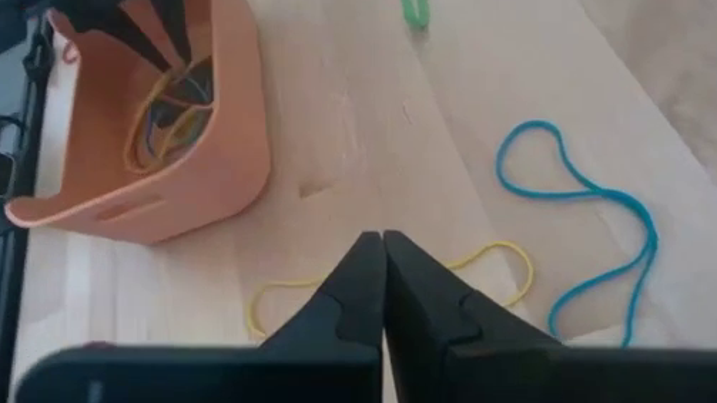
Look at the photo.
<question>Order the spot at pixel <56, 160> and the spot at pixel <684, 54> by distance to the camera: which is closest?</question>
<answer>the spot at pixel <684, 54></answer>
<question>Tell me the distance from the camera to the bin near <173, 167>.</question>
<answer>8.4 inches</answer>
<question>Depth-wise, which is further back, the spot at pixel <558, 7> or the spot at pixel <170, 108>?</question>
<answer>the spot at pixel <170, 108></answer>
